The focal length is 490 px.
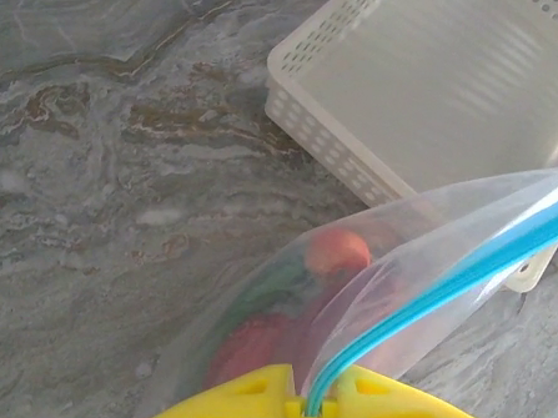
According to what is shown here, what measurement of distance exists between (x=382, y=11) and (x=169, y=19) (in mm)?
210

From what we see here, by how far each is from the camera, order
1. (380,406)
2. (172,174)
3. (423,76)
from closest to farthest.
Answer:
1. (380,406)
2. (172,174)
3. (423,76)

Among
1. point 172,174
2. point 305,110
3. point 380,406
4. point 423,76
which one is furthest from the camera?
point 423,76

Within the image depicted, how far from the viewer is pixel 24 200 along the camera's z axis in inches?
14.52

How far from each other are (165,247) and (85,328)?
8.0 cm

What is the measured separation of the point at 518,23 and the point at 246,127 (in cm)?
33.3

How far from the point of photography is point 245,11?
18.02 inches

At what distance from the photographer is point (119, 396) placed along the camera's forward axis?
34.3 cm

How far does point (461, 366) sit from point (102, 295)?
29.0cm

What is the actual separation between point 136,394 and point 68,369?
50 millimetres

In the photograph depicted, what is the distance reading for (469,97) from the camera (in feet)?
1.575

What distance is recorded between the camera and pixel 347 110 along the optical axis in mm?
446

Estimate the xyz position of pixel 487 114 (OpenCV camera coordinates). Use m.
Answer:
(0.207, -0.094, 0.478)

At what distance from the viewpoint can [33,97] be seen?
393mm

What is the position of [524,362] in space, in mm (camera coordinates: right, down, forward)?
(212, 133, 412)

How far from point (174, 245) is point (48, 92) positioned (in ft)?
0.524

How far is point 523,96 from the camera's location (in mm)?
494

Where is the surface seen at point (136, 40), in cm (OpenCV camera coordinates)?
(-12.2, -14.5, 42.6)

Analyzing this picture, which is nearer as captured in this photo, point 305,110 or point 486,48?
point 305,110

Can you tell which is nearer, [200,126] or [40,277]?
[40,277]

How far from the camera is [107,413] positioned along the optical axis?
0.339 metres

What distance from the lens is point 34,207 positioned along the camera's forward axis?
369 millimetres

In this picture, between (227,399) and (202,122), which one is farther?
(202,122)
